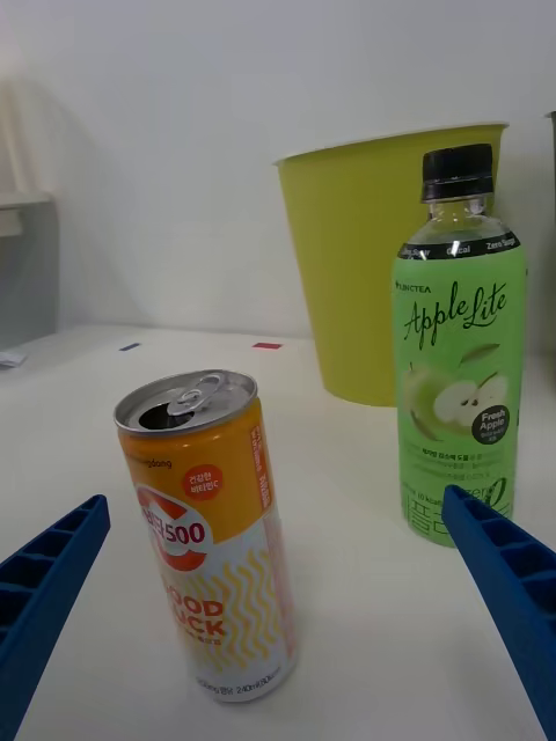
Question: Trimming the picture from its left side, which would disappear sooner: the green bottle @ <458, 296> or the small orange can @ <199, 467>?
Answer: the small orange can

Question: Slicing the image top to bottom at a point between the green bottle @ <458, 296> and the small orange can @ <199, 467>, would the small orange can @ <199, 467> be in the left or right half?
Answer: left

